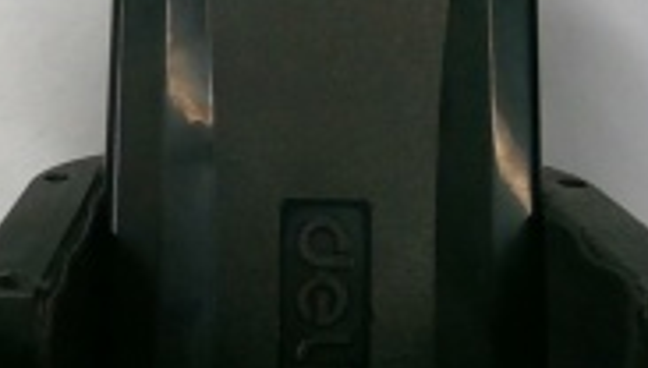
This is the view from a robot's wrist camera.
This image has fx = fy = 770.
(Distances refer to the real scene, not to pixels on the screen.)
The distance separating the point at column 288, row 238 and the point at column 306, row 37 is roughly 0.020 m.
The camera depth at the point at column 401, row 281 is 0.076 m.
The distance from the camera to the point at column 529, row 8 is 0.082 m.
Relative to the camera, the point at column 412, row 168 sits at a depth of 0.077 m.
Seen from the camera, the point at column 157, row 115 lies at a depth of 0.075 m.
